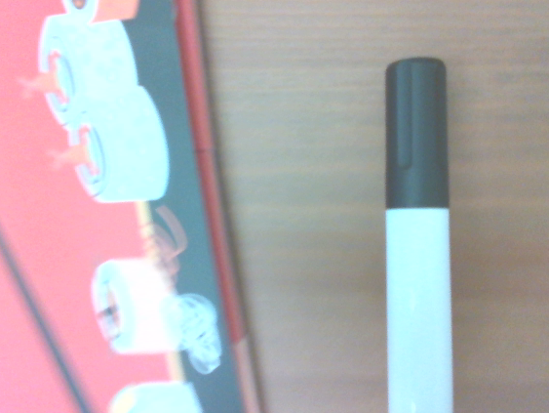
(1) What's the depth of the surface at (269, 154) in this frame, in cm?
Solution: It's roughly 16.1 centimetres from the lens.
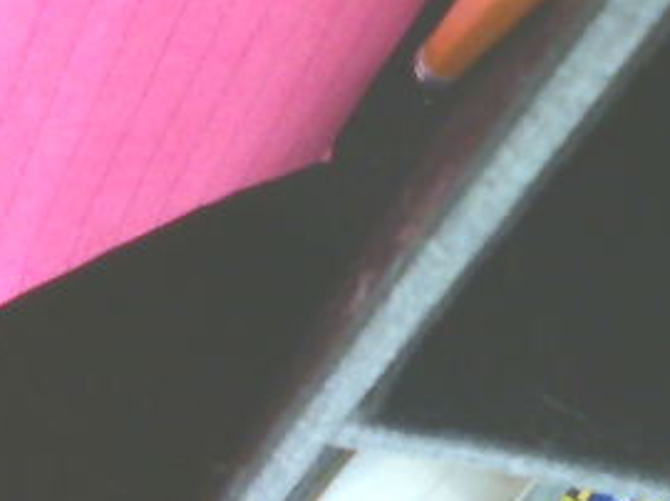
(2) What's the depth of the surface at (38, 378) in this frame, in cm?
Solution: It's roughly 24.2 centimetres from the lens.
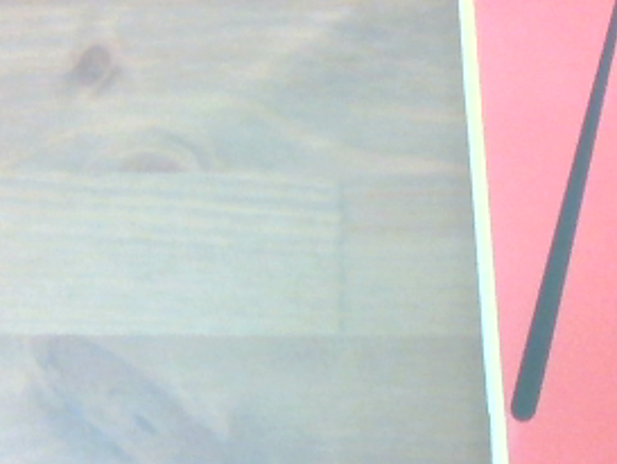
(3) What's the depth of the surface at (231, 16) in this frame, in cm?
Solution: It's roughly 38.5 centimetres from the lens.
